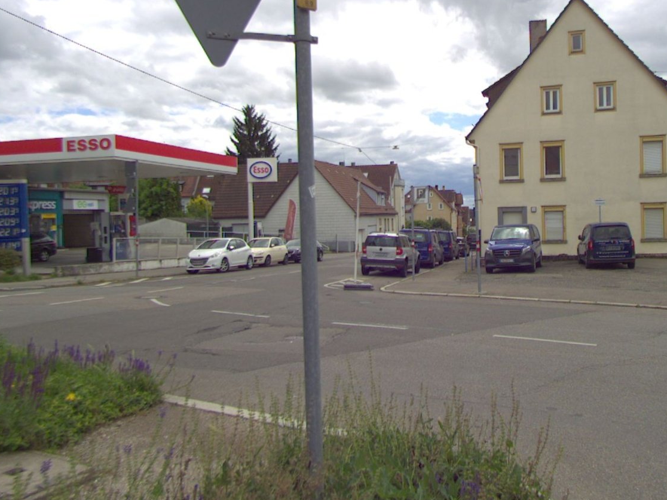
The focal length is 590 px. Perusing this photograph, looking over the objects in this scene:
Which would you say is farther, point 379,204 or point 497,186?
point 379,204

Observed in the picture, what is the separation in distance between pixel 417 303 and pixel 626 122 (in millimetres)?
19987

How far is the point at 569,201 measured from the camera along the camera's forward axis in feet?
92.4

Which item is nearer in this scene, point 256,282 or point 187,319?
point 187,319

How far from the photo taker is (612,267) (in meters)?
20.7

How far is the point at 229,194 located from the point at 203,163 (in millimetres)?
30614

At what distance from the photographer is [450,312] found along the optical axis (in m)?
11.3

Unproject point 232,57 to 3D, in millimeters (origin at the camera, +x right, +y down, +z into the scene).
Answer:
(-439, -818, 2619)

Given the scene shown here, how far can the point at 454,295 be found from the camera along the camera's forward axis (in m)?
14.5

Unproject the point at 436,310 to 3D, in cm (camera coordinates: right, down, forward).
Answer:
(200, 112, 1144)

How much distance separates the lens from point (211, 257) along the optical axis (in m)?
25.3

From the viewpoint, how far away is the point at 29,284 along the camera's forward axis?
18961 mm

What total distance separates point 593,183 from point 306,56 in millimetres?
28132

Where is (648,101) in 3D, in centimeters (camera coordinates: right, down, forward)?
(1484, -674, 2667)

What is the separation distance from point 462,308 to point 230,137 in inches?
2827

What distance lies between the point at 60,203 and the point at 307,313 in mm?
36625

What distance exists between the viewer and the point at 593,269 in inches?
807

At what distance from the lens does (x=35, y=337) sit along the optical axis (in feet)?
29.5

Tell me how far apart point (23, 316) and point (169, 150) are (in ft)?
63.7

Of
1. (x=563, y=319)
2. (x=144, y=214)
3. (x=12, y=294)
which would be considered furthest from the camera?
(x=144, y=214)

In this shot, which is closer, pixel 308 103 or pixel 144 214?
pixel 308 103

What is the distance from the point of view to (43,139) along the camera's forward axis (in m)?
26.7

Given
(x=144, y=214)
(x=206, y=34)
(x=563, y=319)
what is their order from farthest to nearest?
(x=144, y=214)
(x=563, y=319)
(x=206, y=34)
